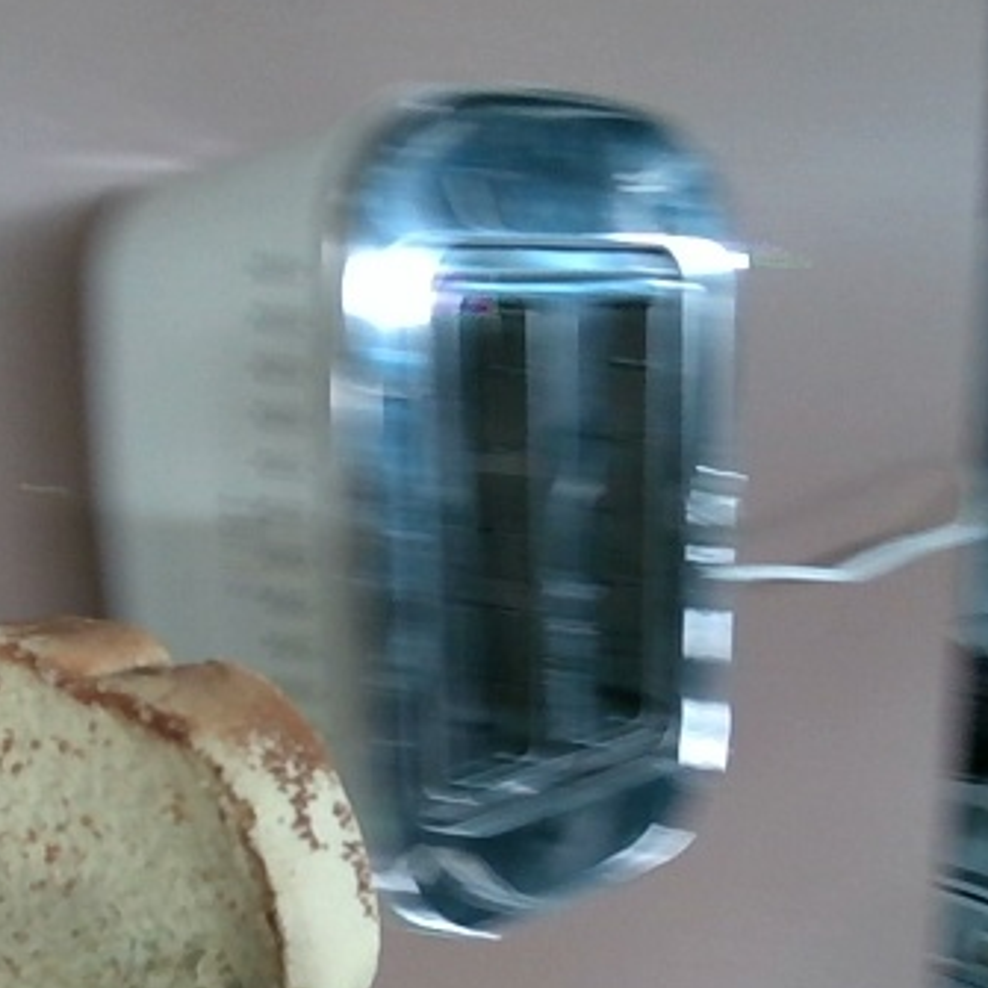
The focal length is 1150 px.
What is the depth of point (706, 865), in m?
0.711
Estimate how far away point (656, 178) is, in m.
0.332
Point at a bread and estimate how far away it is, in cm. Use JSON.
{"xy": [69, 844], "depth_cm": 16.4}
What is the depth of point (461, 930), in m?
0.339
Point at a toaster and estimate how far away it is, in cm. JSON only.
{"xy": [414, 349], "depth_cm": 29.6}
